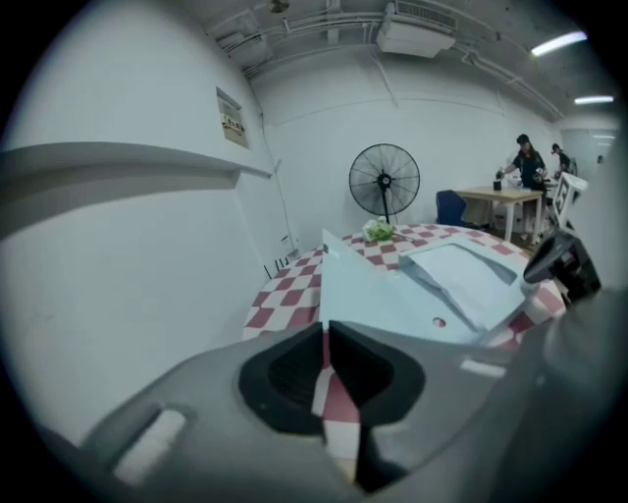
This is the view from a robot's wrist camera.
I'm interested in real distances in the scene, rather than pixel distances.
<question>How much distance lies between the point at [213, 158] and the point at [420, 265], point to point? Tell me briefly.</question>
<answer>I get 1.145 meters.</answer>
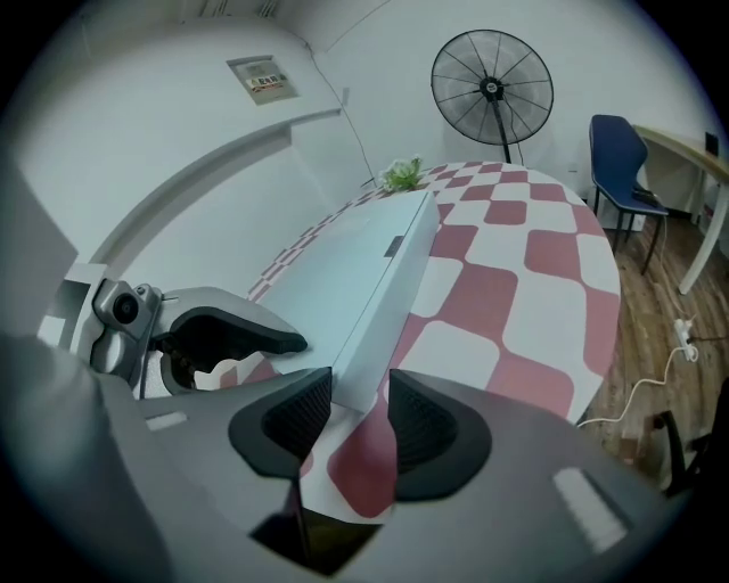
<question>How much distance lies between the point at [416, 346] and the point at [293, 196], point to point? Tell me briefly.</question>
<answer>I get 1.404 meters.</answer>
